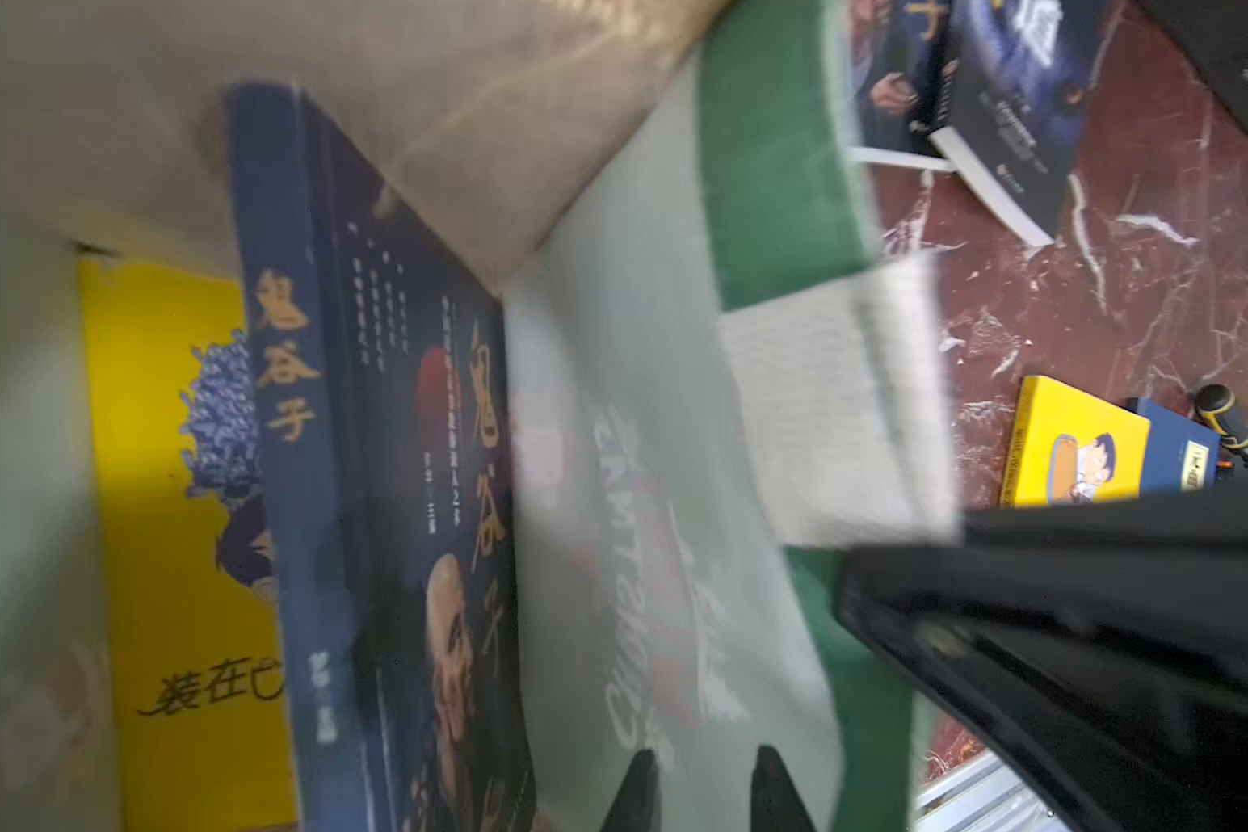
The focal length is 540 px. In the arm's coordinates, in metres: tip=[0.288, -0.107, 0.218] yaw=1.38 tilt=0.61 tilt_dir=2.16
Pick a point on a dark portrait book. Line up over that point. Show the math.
Dark portrait book: at (374, 325)
Spot straight below the gripper: (547, 574)
Gap right in the image ~ -0.052 m
Gap up in the image ~ 0.079 m
Image right, in the arm's axes = (cos(yaw), sin(yaw)) = (cos(1.38), sin(1.38)) = (0.190, 0.982)
Image up, in the arm's axes = (-sin(yaw), cos(yaw)) = (-0.982, 0.190)
Move = gap right * image right + gap up * image up = -0.052 * (0.190, 0.982) + 0.079 * (-0.982, 0.190) = (-0.087, -0.036) m
Target = tip + move = (0.288, -0.107) + (-0.087, -0.036) = (0.201, -0.143) m
Length of the move = sqrt((-0.087)**2 + (-0.036)**2) = 0.094 m
Lined up before the move (within 0.02 m)? 0.094 >= 0.02, so no
